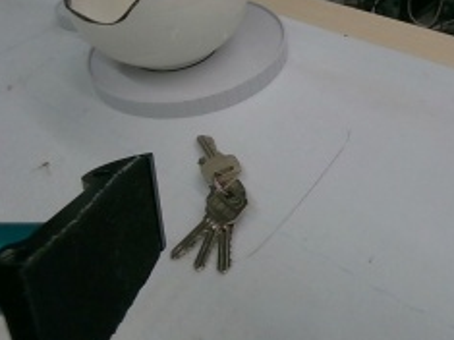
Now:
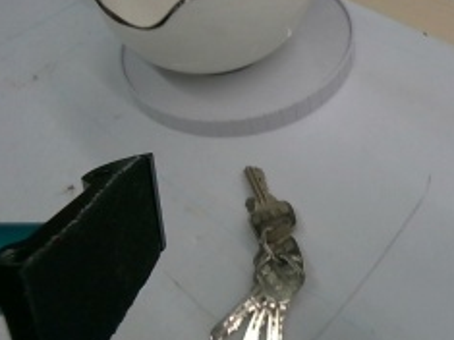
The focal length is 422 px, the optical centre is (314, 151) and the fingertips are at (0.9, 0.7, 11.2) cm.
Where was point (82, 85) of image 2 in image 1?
[52, 90]
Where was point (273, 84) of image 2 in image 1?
[217, 73]
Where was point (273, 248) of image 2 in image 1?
[222, 186]
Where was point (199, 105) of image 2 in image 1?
[156, 92]
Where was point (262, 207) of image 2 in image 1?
[212, 162]
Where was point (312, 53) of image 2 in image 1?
[250, 50]
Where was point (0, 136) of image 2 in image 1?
out of view
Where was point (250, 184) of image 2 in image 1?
[201, 147]
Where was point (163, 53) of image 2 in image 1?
[124, 47]
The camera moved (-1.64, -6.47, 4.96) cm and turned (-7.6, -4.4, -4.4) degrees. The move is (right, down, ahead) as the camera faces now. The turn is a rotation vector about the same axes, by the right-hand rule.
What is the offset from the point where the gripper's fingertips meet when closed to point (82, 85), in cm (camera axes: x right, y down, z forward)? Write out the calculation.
In image 1: (52, 90)
Lens distortion: small
Corrected for the turn = (52, 90) rotated by (7.6, 4.4, 4.4) degrees = (95, 17)
Shift in y = 17 − 85 = -68 px
Pixels from centre = 17 − 151 = -134 px
Depth = (focal length × move down − pixels from centre × move ahead) ÷ shift = (422 × (-6.47) − (-134) × 4.96) ÷ (-68) = (-2730.34 − (-664.64)) ÷ (-68) = -2065.7 ÷ (-68) = 30.4 cm
Right of the camera ≈ -16.9 cm
Down from the camera ≈ -4.8 cm
Offset = (right, down, depth) − fingertips = (-16.9, -4.8, 30.4) − (0.9, 0.7, 11.2) = (-17.8, -5.5, 19.2) cm
Between the fingers? no
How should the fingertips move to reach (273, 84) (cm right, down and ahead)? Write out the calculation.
In image 1: (217, 73)
Lens distortion: small
Corrected for the turn = (217, 73) rotated by (7.6, 4.4, 4.4) degrees = (256, 9)
Shift in y = 9 − 84 = -75 px
Pixels from centre = 9 − 151 = -142 px
Depth = (focal length × move down − pixels from centre × move ahead) ÷ shift = (422 × (-6.47) − (-142) × 4.96) ÷ (-75) = (-2730.34 − (-704.32)) ÷ (-75) = -2026.02 ÷ (-75) = 27.0 cm
Right of the camera = (x − centre x) × depth ÷ focal length = (273 − 314) × 27.0 ÷ 422 = -2.6 cm
Down from the camera = (y − centre y) × depth ÷ focal length = (84 − 151) × 27.0 ÷ 422 = -4.3 cm
Offset = (right, down, depth) − fingertips = (-2.6, -4.3, 27.0) − (0.9, 0.7, 11.2) = (-3.5, -5.0, 15.8) cm
Between the fingers? no
